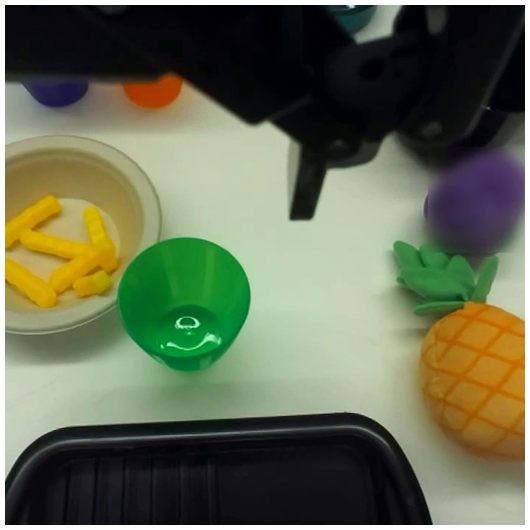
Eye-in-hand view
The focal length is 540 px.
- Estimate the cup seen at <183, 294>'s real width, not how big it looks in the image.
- 78 millimetres.
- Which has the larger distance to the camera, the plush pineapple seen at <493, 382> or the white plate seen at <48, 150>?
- The white plate.
